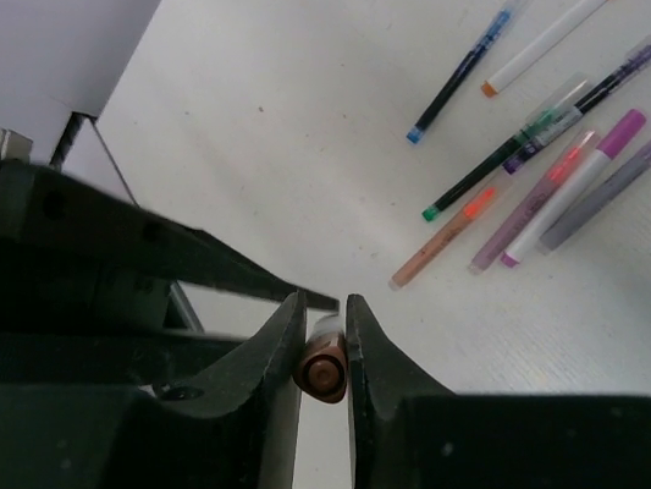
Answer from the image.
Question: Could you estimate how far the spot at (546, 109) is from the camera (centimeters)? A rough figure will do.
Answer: 31

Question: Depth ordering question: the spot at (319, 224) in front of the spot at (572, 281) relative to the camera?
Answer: No

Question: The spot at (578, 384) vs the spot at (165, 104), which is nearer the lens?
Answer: spot at (578, 384)

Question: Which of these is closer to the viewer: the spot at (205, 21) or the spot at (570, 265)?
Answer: spot at (570, 265)

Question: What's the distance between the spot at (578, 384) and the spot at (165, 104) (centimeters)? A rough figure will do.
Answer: 52

